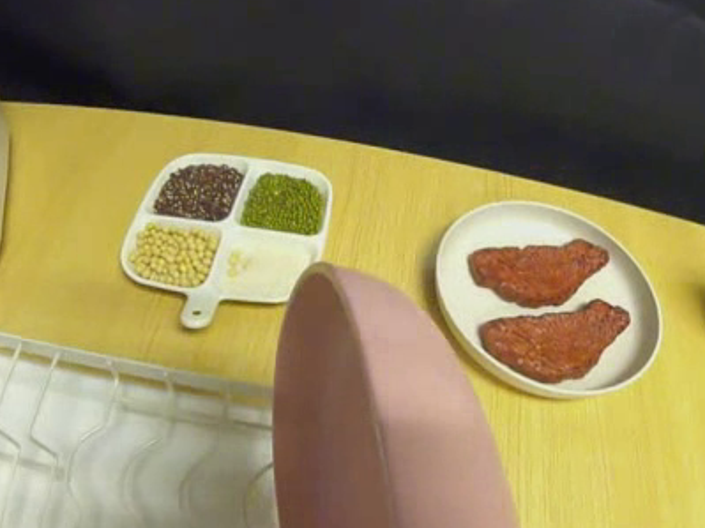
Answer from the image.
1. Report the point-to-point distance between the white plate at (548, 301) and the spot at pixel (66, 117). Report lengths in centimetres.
52.7 cm.
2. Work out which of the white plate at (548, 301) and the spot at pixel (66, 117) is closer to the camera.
The white plate at (548, 301).
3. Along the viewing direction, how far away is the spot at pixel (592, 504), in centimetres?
34.3 cm.
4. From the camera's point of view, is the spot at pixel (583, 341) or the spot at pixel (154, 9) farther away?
The spot at pixel (154, 9).
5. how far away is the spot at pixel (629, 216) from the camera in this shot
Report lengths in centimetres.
55.9 cm.
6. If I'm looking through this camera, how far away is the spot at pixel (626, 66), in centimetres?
54.7 cm.
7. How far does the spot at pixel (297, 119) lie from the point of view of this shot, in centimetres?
63.6 cm.
